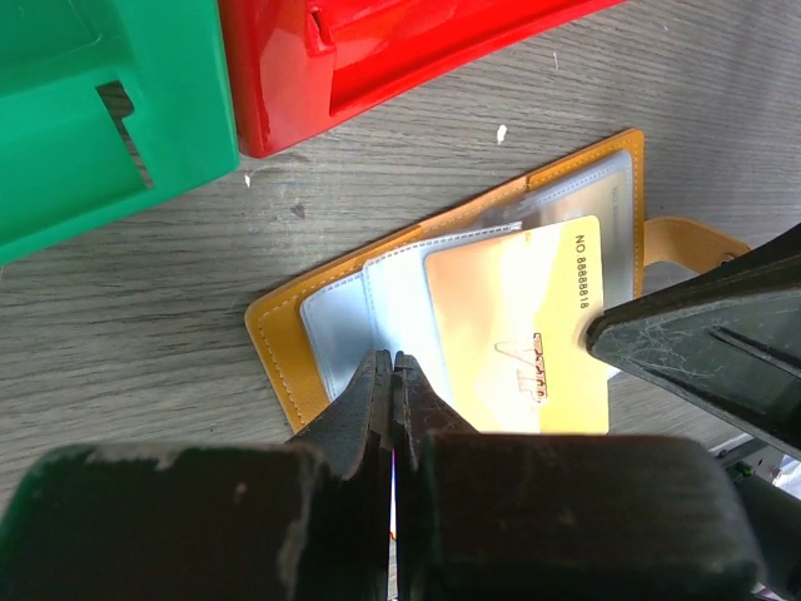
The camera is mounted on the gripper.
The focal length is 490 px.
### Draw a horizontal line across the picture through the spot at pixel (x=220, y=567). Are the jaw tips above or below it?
In the picture, the jaw tips are above the spot at pixel (x=220, y=567).

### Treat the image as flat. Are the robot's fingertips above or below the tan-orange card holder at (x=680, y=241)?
The robot's fingertips appear below the tan-orange card holder at (x=680, y=241) in the image.

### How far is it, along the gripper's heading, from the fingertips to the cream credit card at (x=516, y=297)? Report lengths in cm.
1.9 cm forward.

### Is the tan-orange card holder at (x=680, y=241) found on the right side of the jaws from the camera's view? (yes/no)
yes

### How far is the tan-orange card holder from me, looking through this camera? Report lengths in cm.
Approximately 20.0 cm.

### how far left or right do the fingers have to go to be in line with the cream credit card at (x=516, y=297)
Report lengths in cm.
Something like 4.0 cm right.

